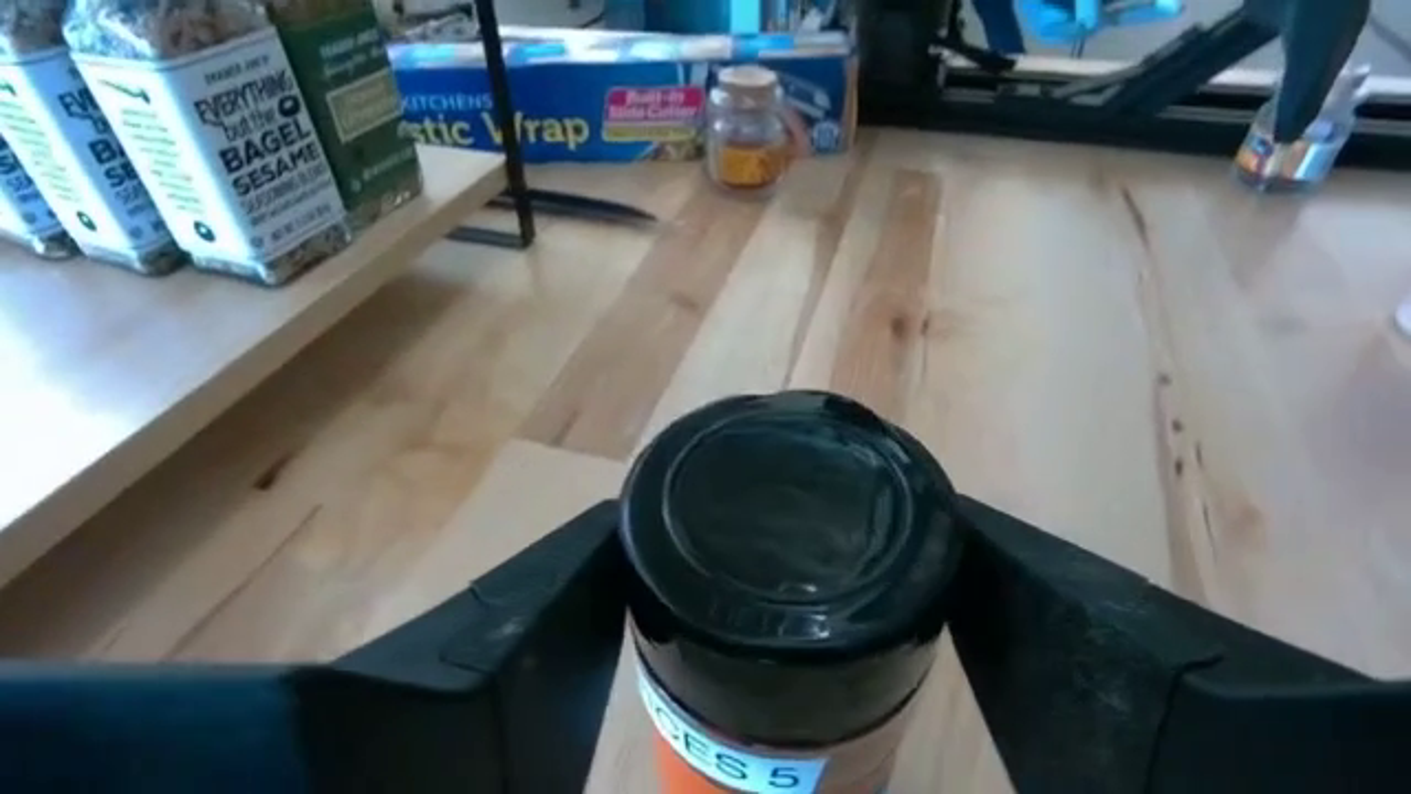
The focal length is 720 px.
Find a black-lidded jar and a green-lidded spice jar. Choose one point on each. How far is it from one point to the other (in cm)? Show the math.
Black-lidded jar: at (790, 537), depth ≈ 8.9 cm
Green-lidded spice jar: at (331, 31), depth ≈ 24.0 cm
Gap across the image ≈ 19.9 cm
Depth gap = 24.0 − 8.9 = 15.1 cm
Distance = √(gap across the image² + depth gap²) = √(19.9² + 15.1²) = 25.0 cm
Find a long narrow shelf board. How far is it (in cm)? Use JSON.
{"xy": [135, 353], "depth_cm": 21.8}
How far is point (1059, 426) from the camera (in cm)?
24.9
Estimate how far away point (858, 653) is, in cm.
8.0
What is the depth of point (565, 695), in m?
0.074
